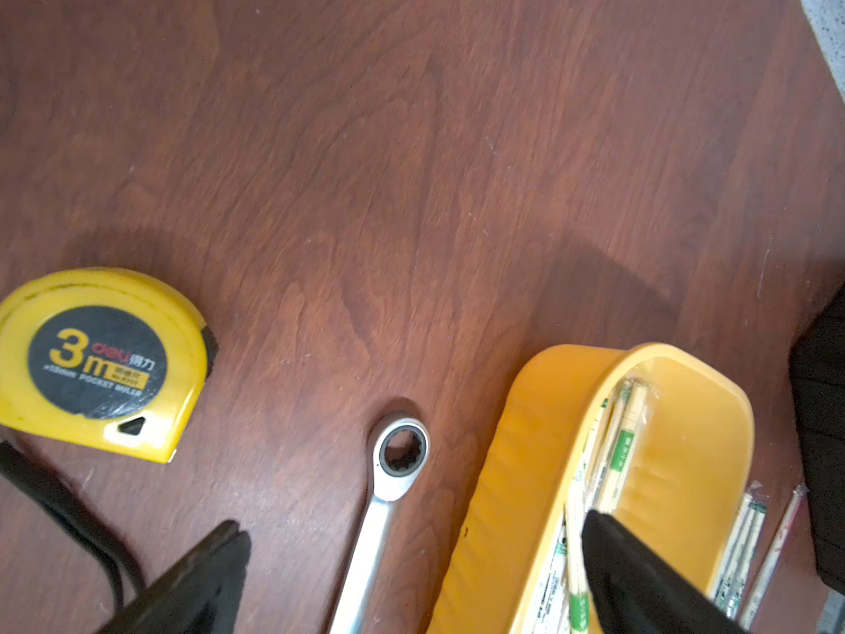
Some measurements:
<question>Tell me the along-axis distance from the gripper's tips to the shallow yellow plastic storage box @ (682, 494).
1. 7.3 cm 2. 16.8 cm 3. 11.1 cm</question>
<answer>3. 11.1 cm</answer>
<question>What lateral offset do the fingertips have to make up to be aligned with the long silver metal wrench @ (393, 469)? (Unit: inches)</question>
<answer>Left 0.6 in.</answer>
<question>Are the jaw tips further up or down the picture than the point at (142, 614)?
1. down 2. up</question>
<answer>2. up</answer>
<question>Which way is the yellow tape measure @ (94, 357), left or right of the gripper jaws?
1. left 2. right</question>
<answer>1. left</answer>
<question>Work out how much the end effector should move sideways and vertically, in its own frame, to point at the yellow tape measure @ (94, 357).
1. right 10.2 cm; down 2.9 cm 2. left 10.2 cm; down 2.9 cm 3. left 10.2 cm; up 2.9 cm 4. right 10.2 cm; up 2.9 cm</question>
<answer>3. left 10.2 cm; up 2.9 cm</answer>
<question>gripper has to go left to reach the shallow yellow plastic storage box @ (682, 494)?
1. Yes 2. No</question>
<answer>2. No</answer>
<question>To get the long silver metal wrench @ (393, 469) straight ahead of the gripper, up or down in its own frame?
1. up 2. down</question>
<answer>2. down</answer>
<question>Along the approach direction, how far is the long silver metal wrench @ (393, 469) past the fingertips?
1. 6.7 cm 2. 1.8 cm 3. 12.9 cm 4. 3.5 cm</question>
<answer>1. 6.7 cm</answer>
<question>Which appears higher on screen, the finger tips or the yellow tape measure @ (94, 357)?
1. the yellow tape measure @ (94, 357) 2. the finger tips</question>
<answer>1. the yellow tape measure @ (94, 357)</answer>
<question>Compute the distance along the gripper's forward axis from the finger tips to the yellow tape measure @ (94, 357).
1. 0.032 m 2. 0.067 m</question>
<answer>1. 0.032 m</answer>
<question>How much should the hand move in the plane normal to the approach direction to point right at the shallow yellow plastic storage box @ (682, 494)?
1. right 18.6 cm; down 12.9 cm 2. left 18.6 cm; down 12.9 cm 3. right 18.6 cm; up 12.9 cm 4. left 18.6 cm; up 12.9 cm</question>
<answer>1. right 18.6 cm; down 12.9 cm</answer>
